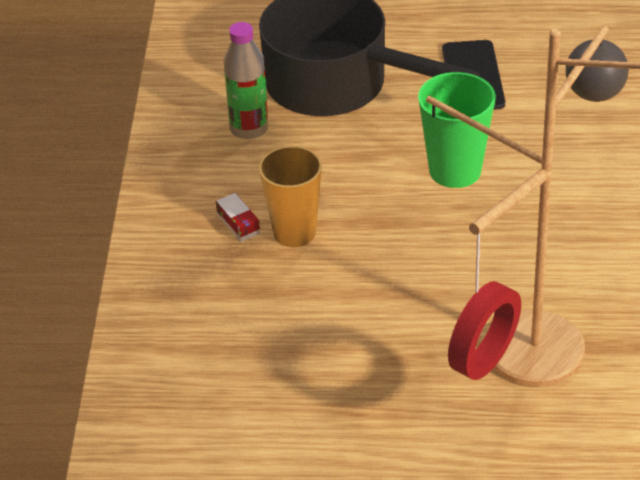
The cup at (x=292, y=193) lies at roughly 2.20 metres from the camera.
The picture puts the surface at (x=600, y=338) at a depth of 2.15 metres.
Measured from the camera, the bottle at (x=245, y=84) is 2.37 metres away.
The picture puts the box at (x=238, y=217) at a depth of 2.28 metres.
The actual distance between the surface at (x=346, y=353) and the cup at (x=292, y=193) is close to 0.21 metres.
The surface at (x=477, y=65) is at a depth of 2.52 metres.
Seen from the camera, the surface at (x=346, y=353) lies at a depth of 2.14 metres.
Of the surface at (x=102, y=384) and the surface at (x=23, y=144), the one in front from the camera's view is the surface at (x=102, y=384).
